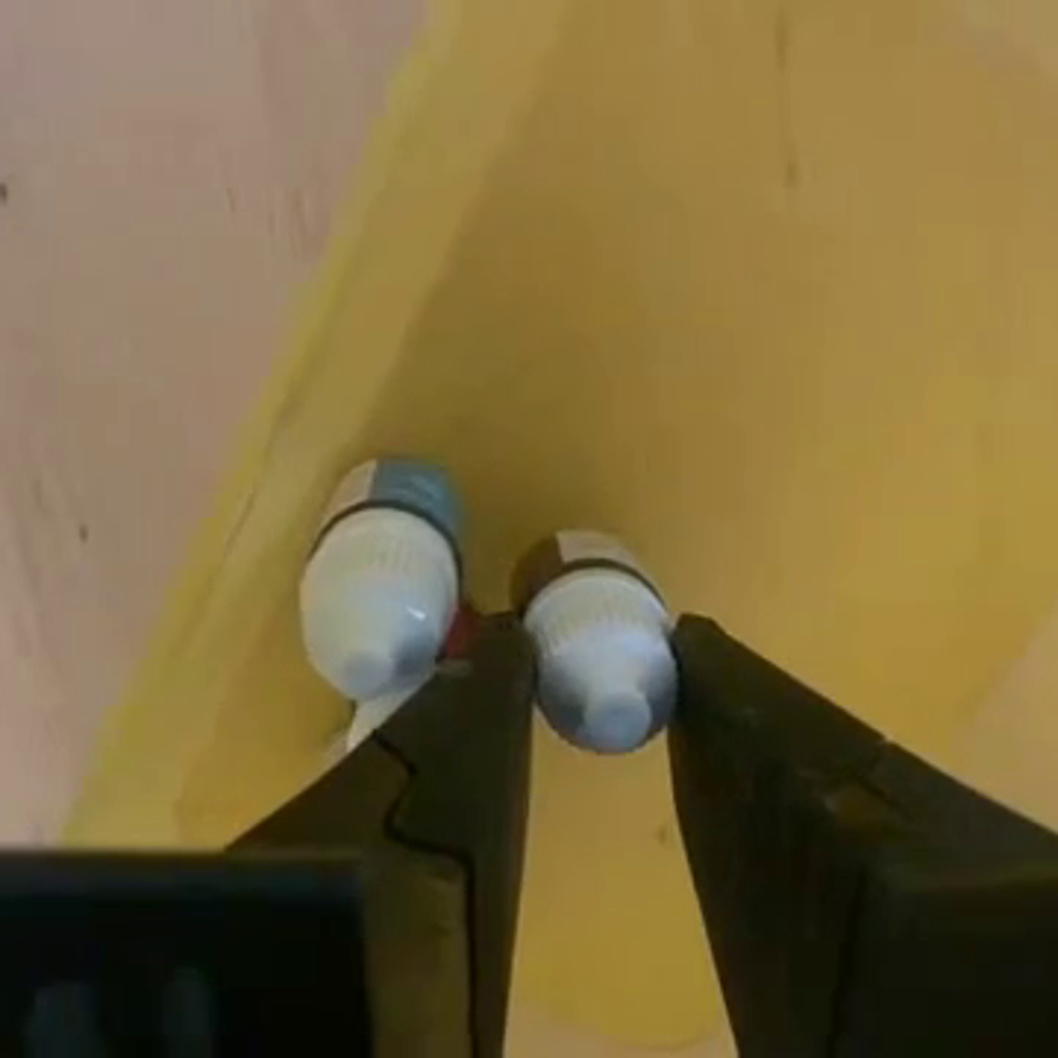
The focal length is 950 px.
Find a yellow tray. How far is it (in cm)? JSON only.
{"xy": [947, 383], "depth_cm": 13.3}
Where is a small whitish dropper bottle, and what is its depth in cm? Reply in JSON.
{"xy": [592, 639], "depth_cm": 9.9}
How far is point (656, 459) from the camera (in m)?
0.13
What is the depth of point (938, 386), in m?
0.13
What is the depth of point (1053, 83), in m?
0.12
